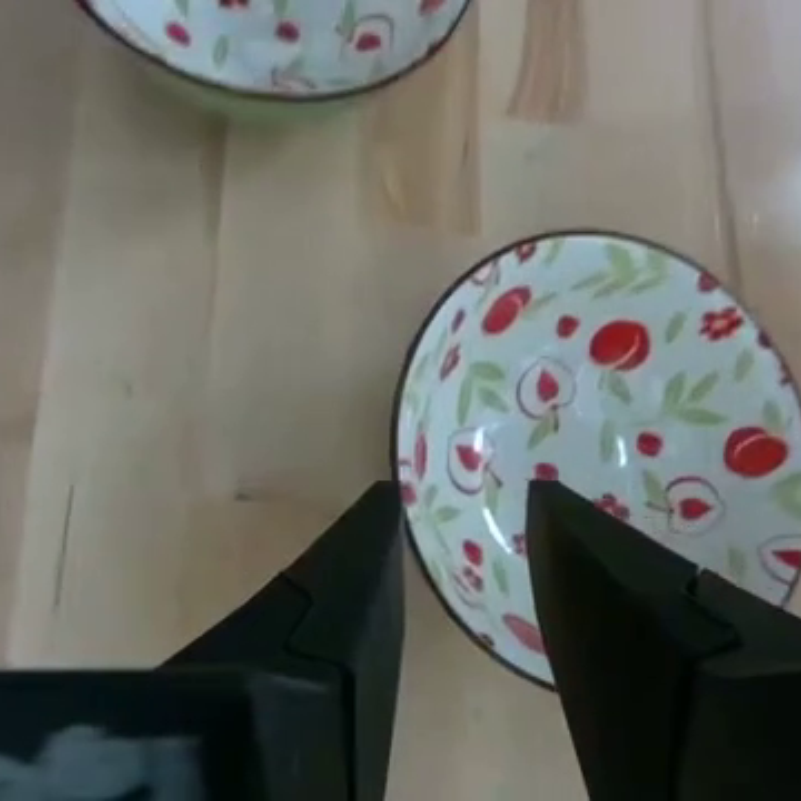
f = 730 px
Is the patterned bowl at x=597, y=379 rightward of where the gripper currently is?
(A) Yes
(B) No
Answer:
(A)
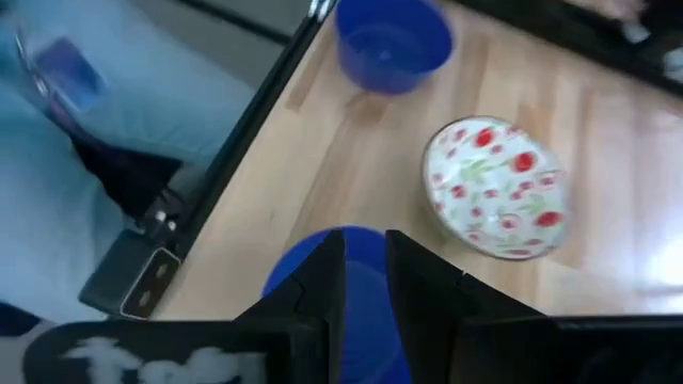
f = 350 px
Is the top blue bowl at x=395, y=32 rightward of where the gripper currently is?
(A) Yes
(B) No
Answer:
(A)
